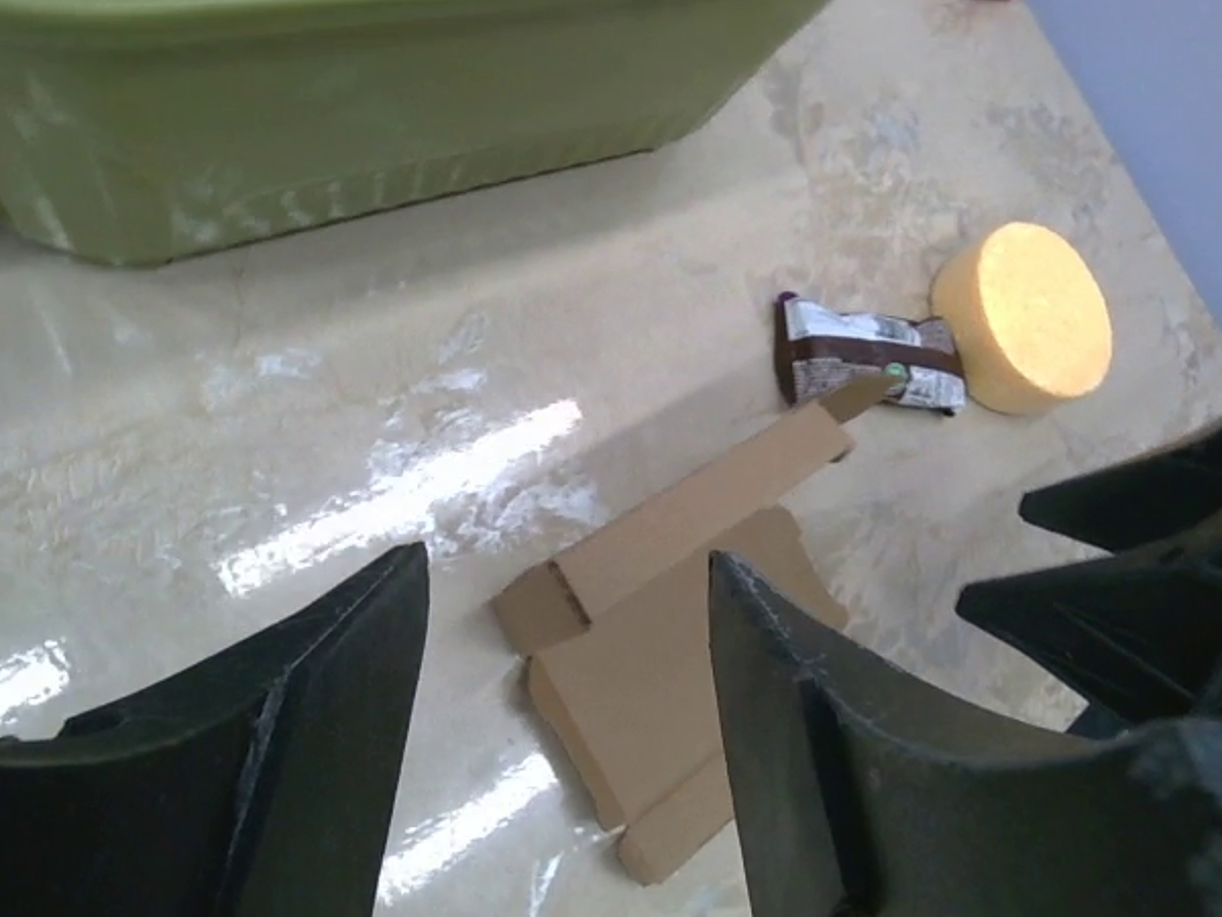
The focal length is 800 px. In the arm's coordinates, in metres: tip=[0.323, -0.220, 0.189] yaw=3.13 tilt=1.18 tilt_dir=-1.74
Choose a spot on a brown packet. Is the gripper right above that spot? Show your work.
Brown packet: at (825, 347)
Going straight down, the gripper lands at: (410, 629)
Offset right in the image ≈ 0.192 m
Offset up in the image ≈ 0.142 m
Image right, in the arm's axes = (cos(yaw), sin(yaw)) = (cos(3.13), sin(3.13)) = (-1.000, 0.012)
Image up, in the arm's axes = (-sin(yaw), cos(yaw)) = (-0.012, -1.000)
Move = offset right × image right + offset up × image up = 0.192 × (-1.000, 0.012) + 0.142 × (-0.012, -1.000) = (-0.194, -0.140) m
Target = tip + move = (0.323, -0.220) + (-0.194, -0.140) = (0.129, -0.360) m
Length of the move = √((-0.194)² + (-0.140)²) = 0.239 m
Lined up (within 0.02 m)? 0.239 ≥ 0.02, so no
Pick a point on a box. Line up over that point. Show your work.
Box: at (622, 738)
Going straight down, the gripper lands at: (410, 629)
Offset right in the image ≈ 0.090 m
Offset up in the image ≈ -0.042 m
Image right, in the arm's axes = (cos(yaw), sin(yaw)) = (cos(3.13), sin(3.13)) = (-1.000, 0.012)
Image up, in the arm's axes = (-sin(yaw), cos(yaw)) = (-0.012, -1.000)
Move = offset right × image right + offset up × image up = 0.090 × (-1.000, 0.012) + (-0.042) × (-0.012, -1.000) = (-0.089, 0.043) m
Target = tip + move = (0.323, -0.220) + (-0.089, 0.043) = (0.234, -0.177) m
Length of the move = √((-0.089)² + 0.043²) = 0.099 m
Lined up before moving (within 0.02 m)? 0.099 ≥ 0.02, so no
